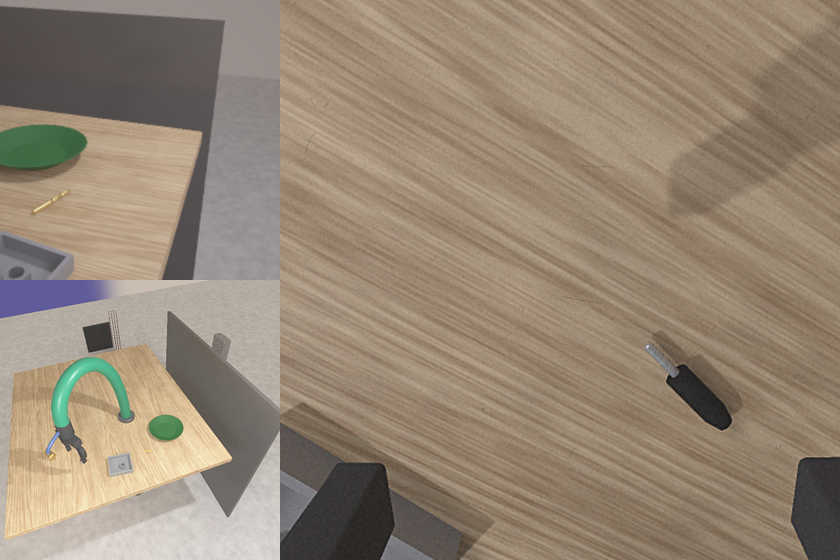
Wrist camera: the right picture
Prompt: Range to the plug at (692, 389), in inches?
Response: 8.5 in

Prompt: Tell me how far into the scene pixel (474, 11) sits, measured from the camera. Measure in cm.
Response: 18.6 cm

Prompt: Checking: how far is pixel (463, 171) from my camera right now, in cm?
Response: 20.3 cm

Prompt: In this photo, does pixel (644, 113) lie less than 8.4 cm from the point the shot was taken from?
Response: no

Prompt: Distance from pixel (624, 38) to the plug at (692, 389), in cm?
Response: 12.9 cm

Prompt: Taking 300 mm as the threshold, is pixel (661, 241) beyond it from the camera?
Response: no

